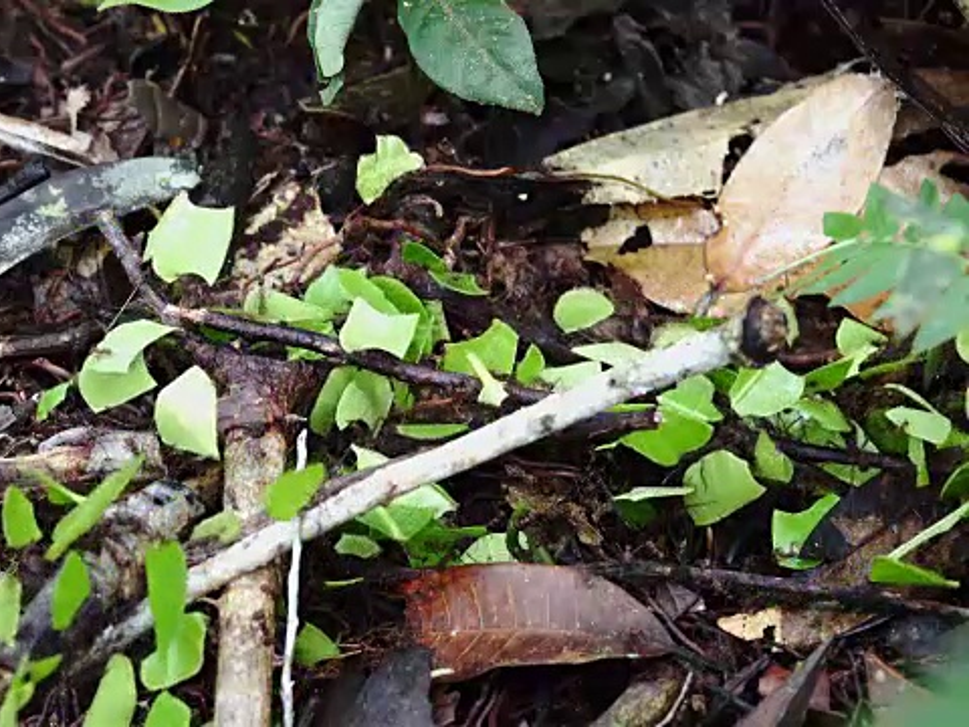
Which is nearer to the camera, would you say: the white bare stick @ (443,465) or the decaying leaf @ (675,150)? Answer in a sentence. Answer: Measured from the camera, the closer of the white bare stick @ (443,465) and the decaying leaf @ (675,150) is the white bare stick.
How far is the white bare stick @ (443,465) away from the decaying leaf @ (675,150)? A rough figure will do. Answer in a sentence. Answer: The segment joining the white bare stick @ (443,465) and the decaying leaf @ (675,150) has a length of 13cm.
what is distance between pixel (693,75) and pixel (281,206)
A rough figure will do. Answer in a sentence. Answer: Pixel (693,75) and pixel (281,206) sit about 10cm from each other.
